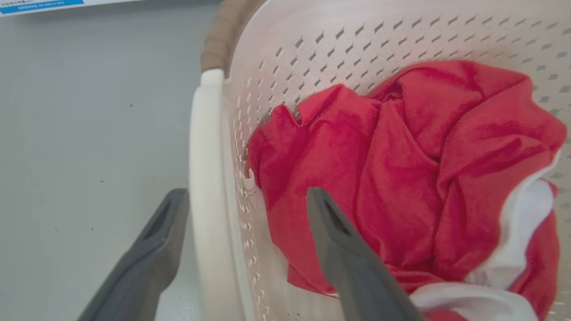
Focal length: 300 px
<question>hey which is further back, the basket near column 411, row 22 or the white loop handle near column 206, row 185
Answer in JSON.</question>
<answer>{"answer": "basket"}</answer>
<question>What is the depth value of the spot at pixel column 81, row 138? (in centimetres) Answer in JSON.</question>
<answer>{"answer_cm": 22.9}</answer>
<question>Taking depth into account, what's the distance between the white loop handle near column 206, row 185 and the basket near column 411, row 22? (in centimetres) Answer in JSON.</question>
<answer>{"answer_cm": 16.8}</answer>
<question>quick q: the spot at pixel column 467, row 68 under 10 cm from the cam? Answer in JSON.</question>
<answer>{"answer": false}</answer>
